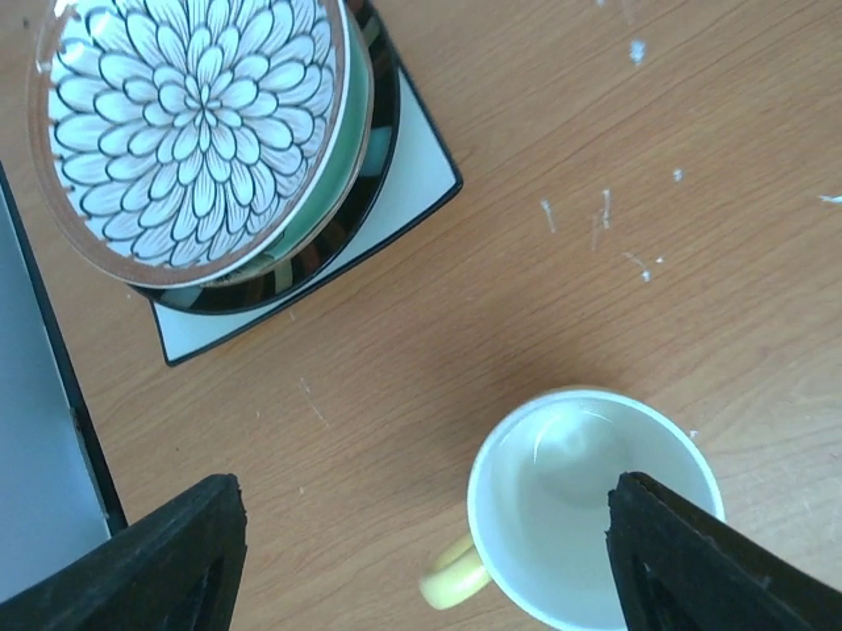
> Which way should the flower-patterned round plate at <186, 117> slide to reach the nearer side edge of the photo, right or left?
Left
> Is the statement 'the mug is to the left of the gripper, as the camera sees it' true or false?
False
